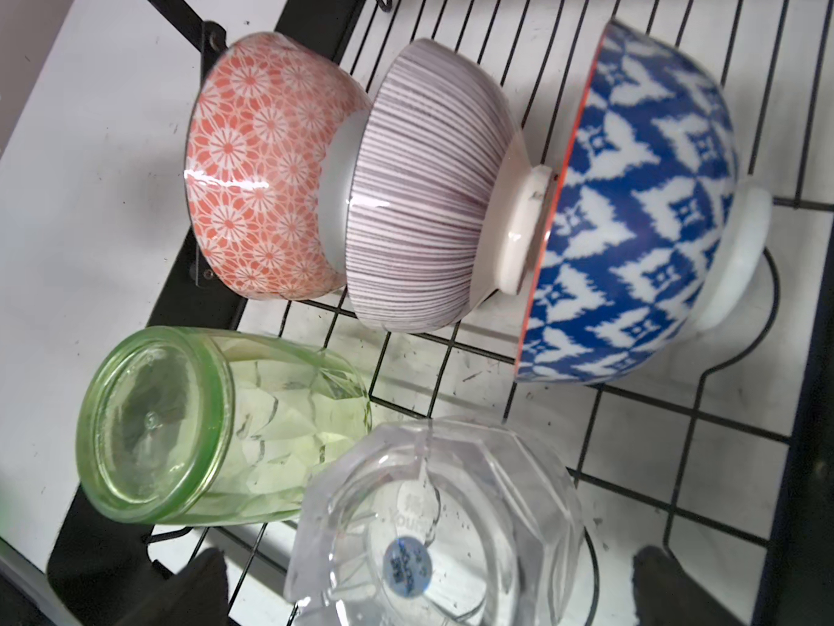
the pink patterned bowl at pixel x=281, y=110 distance from viewpoint (centimeters): 15.5
nearer to lens (the blue bowl at pixel x=637, y=216 / the grey striped bowl at pixel x=439, y=133): blue bowl
the grey striped bowl at pixel x=439, y=133 - width (centimeters): 4.5
